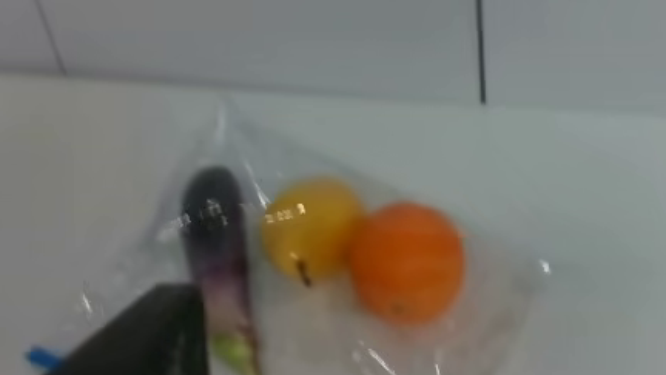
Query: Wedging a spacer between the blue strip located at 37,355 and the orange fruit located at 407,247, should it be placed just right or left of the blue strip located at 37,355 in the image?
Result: right
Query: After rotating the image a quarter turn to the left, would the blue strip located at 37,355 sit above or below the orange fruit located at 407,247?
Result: below
